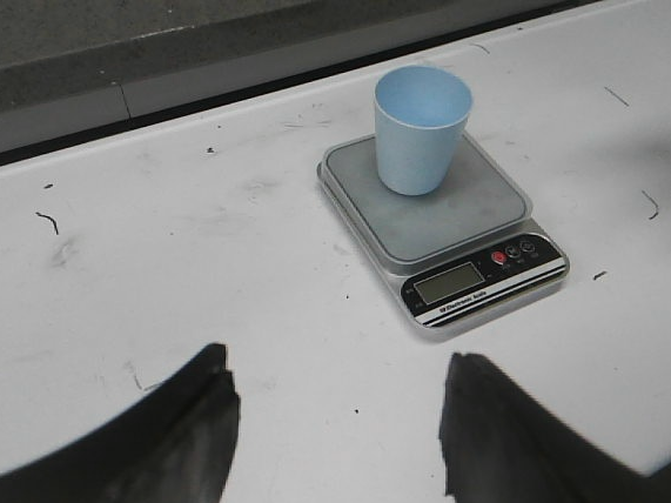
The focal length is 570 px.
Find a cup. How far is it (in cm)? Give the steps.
Location: (422, 102)
Edge pixels: (423, 66), (423, 193)
Span in pixels = 193 - 66 = 127 px
Real span ≈ 10.0 cm
Depth = focal length × real span / span in pixels = 570 × 10.0 / 127 = 44.9 cm
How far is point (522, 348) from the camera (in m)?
0.44
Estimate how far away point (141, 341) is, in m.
0.43
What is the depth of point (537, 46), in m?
0.70
